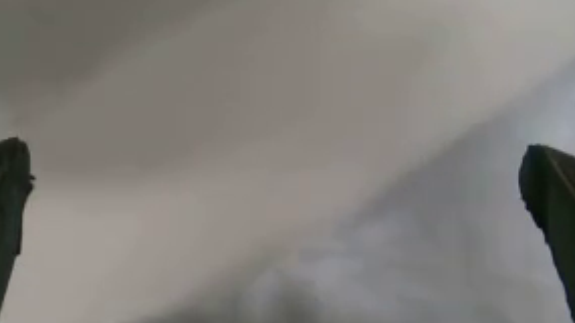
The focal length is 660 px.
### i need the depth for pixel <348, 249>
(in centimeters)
69.7 centimeters.

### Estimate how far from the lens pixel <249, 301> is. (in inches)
28.5 inches.

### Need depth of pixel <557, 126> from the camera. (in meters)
0.654 meters.

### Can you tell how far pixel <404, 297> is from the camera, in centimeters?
67.5 centimeters.

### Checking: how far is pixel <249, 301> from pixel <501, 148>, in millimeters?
305 millimeters.

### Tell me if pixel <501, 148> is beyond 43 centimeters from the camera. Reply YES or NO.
YES.

